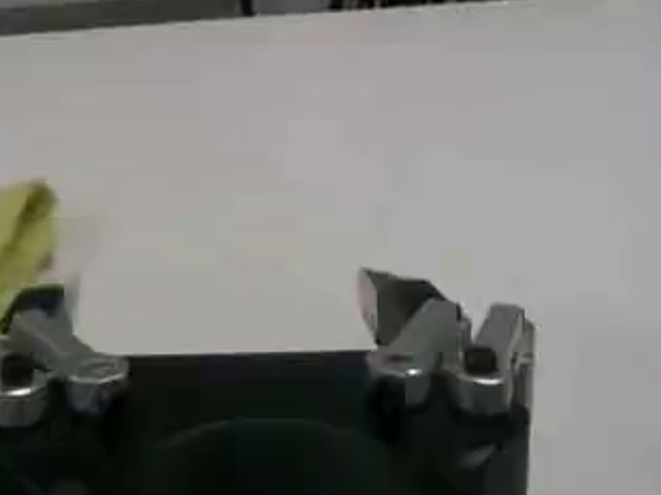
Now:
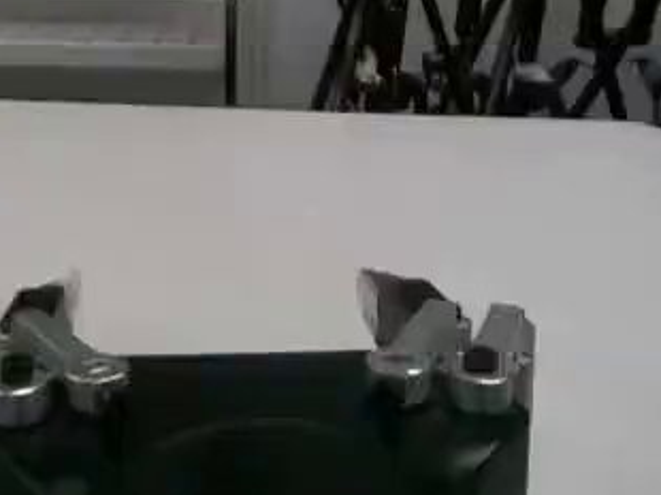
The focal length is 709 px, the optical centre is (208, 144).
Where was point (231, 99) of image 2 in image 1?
[247, 14]
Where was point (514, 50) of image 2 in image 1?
out of view
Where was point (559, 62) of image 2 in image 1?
out of view
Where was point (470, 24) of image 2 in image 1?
out of view
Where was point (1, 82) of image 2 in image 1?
[15, 26]
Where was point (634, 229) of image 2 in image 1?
out of view
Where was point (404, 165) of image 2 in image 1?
[434, 57]
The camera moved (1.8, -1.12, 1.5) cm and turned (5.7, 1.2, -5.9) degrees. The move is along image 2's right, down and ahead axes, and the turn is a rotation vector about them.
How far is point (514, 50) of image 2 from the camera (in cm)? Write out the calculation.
Match in image 1: out of view, so can't triangulate
Estimated depth: about 118.9 cm
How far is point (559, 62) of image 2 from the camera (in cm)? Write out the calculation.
Match in image 1: out of view, so can't triangulate
Estimated depth: about 128.8 cm
